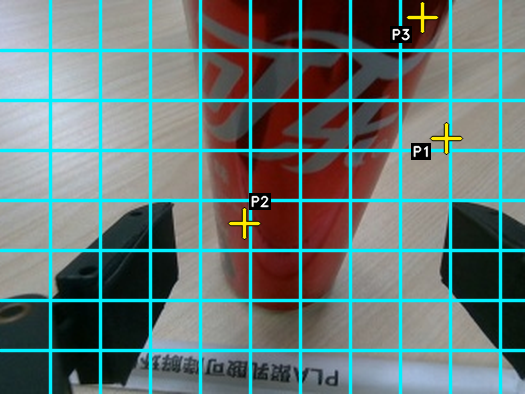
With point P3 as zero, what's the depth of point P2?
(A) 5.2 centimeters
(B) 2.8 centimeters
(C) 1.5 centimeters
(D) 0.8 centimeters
(A)
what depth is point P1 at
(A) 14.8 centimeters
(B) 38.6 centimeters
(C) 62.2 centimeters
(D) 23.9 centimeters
(D)
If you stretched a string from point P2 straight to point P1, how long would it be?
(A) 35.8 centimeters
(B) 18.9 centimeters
(B)
